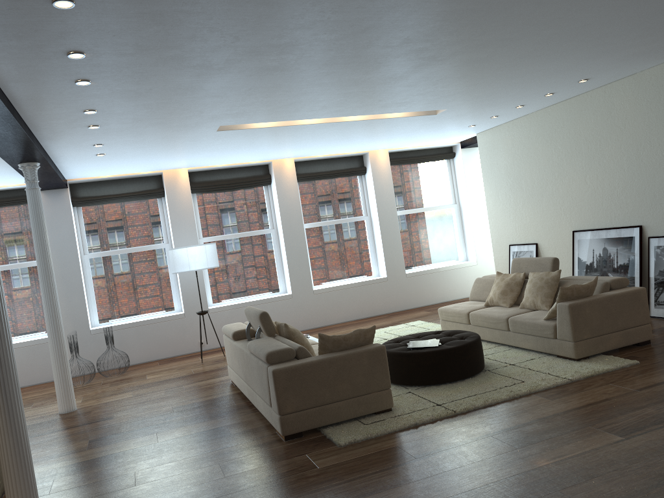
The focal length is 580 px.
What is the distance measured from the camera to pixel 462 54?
202 inches

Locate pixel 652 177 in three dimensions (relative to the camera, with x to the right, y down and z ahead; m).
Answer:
(3.90, -0.87, 7.01)

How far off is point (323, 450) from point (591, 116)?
5963 millimetres

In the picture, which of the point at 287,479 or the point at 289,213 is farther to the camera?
the point at 289,213

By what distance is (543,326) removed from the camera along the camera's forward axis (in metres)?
5.91

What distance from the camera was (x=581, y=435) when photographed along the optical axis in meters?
3.86

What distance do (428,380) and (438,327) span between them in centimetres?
300

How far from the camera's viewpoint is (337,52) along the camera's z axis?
4.54 m

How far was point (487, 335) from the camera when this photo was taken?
690cm

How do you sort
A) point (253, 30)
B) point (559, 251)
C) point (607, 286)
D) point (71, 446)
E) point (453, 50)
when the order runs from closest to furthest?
point (253, 30) < point (453, 50) < point (71, 446) < point (607, 286) < point (559, 251)

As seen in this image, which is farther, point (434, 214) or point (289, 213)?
point (434, 214)

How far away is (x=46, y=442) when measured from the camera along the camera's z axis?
18.2 ft

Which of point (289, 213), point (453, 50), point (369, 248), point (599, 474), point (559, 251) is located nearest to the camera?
point (599, 474)

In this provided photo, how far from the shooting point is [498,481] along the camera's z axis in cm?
337

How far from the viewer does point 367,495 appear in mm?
3446

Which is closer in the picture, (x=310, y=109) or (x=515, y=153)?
(x=310, y=109)

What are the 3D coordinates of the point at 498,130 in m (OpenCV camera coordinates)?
(2.79, -1.98, 9.64)

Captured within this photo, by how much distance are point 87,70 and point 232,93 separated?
1.43 metres

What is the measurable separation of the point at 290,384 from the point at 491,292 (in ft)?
12.1

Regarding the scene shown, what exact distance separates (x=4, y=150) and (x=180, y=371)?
3.71 m

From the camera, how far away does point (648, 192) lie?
279 inches

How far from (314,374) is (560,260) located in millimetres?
5483

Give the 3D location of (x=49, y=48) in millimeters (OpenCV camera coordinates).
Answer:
(-1787, -1266, 3638)
